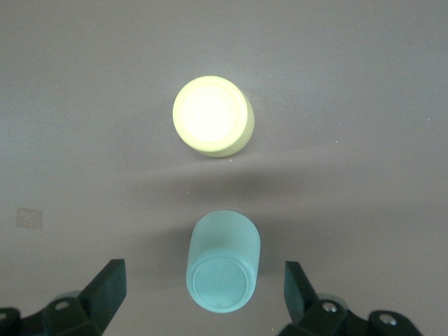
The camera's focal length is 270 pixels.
From the end effector fingertips to the yellow cup @ x=211, y=116 it is 10.5 cm.
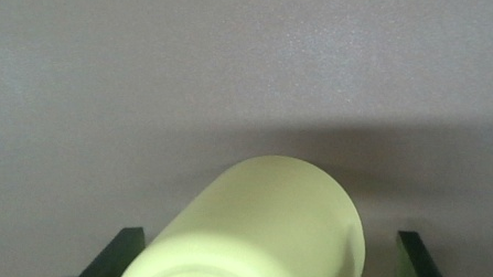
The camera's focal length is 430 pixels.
From the end effector fingertips to the yellow cup @ x=250, y=263 it is 6.2 cm.
